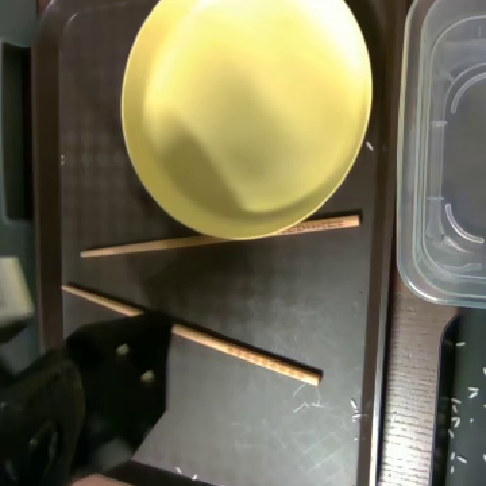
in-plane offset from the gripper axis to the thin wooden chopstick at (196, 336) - left by 77 millimetres; down by 140 millimetres
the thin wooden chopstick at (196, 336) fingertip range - 264 millimetres
